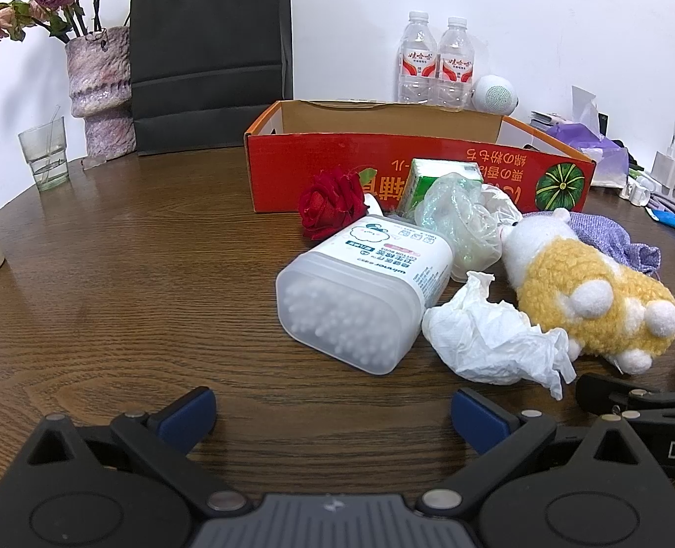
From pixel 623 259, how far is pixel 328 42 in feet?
1.85

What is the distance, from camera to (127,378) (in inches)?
6.29

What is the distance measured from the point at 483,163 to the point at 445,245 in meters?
0.14

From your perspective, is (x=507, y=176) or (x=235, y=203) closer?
(x=507, y=176)

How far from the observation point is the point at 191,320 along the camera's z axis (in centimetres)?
19.8

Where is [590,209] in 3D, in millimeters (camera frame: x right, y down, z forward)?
(313, -87, 374)

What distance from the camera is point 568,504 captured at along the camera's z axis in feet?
0.15

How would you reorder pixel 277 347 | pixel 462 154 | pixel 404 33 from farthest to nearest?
1. pixel 404 33
2. pixel 462 154
3. pixel 277 347

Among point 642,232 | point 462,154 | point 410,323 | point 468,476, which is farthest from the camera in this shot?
point 642,232

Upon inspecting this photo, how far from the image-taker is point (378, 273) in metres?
0.16

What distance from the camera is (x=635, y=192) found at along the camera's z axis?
0.41 meters

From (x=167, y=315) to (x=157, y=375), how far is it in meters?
0.05

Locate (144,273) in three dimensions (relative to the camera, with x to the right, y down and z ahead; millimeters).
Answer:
(-138, -3, 239)

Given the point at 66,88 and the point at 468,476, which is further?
the point at 66,88

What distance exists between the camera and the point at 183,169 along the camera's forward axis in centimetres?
43.8

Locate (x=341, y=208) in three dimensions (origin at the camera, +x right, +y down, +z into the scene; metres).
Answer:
(0.003, -0.042, 0.234)

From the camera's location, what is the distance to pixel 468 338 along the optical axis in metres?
0.15

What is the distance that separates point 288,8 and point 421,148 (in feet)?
1.34

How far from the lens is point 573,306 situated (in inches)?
5.77

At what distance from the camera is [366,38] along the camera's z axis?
54.0cm

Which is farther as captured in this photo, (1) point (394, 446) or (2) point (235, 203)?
(2) point (235, 203)

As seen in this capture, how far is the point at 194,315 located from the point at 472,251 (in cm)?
16.4

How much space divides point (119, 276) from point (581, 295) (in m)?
0.29
